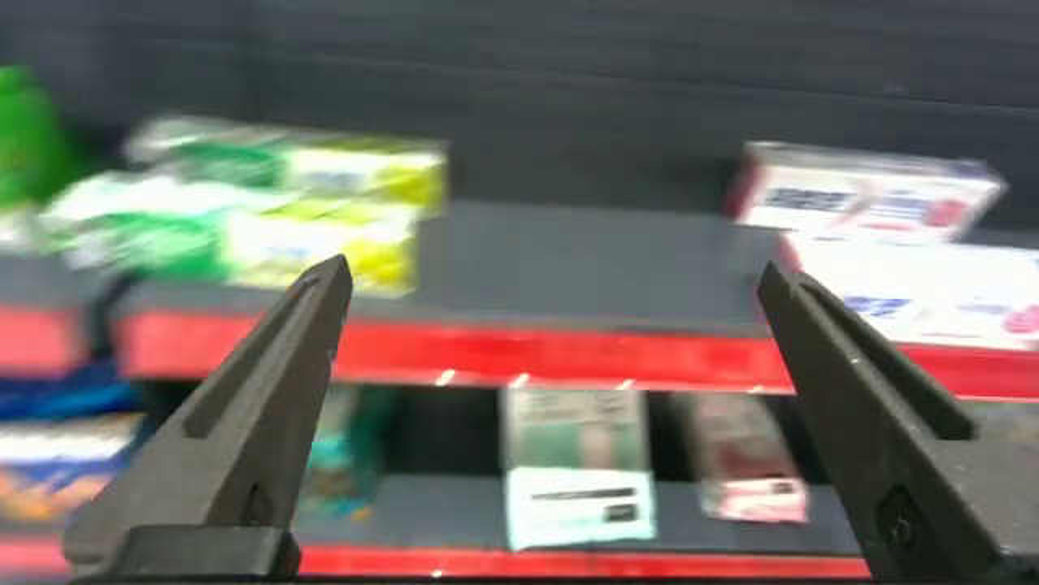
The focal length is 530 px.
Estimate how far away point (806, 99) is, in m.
0.556
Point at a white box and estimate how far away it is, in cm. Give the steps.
Pixel: (939, 293)
Edges: (908, 342), (914, 245)
Size in pixels = √((914 - 908)² + (342 - 245)²) = 97 px
Physical size ≈ 6.6 cm
Depth = focal length · physical size / size in pixels = 530 · 6.6 / 97 = 36.1 cm
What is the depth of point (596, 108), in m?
0.541
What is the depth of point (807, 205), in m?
0.440
